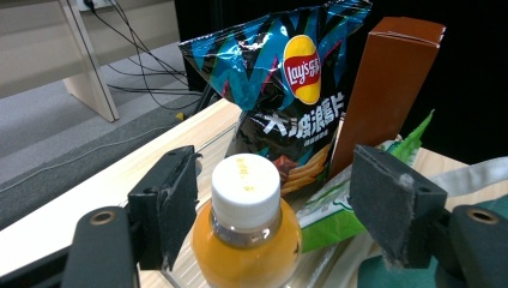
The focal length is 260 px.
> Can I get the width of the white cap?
around 28mm
